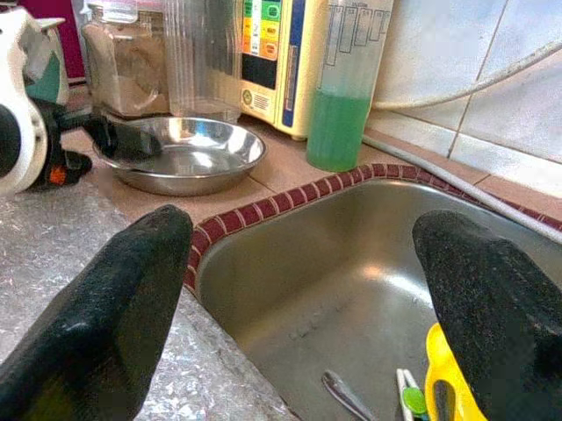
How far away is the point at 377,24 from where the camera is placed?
315 millimetres

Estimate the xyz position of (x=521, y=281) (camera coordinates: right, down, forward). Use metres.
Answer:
(0.043, 0.013, 0.063)

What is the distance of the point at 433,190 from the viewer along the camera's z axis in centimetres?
38.9

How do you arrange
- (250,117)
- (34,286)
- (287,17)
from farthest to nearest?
(250,117) → (287,17) → (34,286)

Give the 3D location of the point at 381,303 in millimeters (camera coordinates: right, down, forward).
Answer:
(120, 115, 420)

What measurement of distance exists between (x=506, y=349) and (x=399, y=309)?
0.375 meters

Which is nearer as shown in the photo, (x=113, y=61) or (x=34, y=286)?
(x=34, y=286)

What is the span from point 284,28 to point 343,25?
0.268 ft

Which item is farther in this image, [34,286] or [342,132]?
[342,132]

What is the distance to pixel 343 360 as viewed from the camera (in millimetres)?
358

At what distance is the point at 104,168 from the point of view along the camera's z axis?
331 millimetres

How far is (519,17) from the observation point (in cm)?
36.7

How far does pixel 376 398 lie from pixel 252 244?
186 millimetres

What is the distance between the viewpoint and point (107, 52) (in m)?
0.414

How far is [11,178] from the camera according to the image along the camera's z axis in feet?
0.684

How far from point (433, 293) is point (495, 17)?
0.420 m

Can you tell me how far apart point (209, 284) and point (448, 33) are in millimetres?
400

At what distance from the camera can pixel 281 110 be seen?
0.412 metres

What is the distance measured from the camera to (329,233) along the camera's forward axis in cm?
38.5

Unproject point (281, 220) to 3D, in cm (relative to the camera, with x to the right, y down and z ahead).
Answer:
(0.0, 1.2, 32.3)

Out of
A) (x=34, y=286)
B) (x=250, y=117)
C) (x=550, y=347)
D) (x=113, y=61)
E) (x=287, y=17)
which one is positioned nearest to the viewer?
(x=550, y=347)

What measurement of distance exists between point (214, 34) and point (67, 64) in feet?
0.864

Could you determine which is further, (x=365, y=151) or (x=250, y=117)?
(x=250, y=117)
